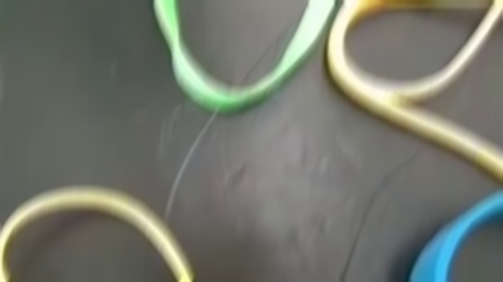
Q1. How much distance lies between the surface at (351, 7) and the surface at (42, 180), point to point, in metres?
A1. 0.071 meters.

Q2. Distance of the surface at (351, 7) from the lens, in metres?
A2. 0.123 meters.

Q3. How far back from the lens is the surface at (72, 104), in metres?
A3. 0.116 meters.

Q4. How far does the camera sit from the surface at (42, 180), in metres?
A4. 0.111 meters.

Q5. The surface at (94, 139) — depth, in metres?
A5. 0.114 meters.

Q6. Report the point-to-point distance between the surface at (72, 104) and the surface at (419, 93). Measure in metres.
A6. 0.069 meters.

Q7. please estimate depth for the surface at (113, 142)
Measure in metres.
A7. 0.115 meters.

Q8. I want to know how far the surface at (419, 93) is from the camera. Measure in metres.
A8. 0.122 meters.

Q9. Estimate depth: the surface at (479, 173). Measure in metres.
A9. 0.120 meters.

